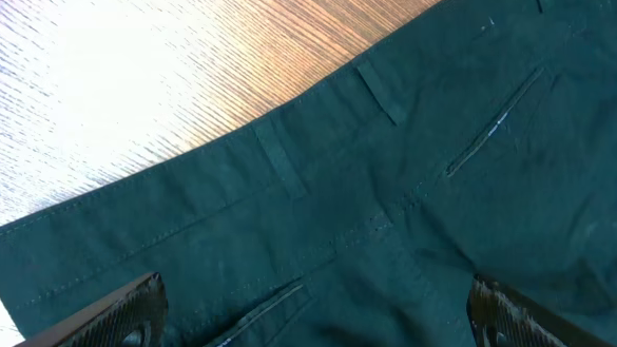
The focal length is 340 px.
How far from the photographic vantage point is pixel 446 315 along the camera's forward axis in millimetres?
240

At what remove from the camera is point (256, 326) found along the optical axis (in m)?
0.205

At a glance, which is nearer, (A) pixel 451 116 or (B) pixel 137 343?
(B) pixel 137 343

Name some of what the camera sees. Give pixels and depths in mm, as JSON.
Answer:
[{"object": "welt pocket", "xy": [495, 124], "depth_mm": 252}]

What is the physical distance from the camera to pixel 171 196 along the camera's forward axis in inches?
7.55

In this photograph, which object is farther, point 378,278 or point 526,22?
point 526,22

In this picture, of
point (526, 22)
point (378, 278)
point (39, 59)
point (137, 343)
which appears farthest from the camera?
point (526, 22)

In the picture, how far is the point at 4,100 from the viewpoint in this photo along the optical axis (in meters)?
0.170

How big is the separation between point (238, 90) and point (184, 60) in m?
0.034

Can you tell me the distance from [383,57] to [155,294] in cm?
19.5

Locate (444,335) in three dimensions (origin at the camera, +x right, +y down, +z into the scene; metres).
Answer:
(0.097, 0.116, 0.241)

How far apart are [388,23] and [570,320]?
282 mm

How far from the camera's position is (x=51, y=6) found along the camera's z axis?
0.573ft

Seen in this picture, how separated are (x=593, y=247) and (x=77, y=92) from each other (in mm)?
391

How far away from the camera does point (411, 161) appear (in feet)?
0.766

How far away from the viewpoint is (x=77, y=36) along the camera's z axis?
0.178 metres

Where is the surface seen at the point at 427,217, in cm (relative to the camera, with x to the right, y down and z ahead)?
(8.3, 3.1, 23.7)

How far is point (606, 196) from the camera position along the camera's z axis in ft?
0.940
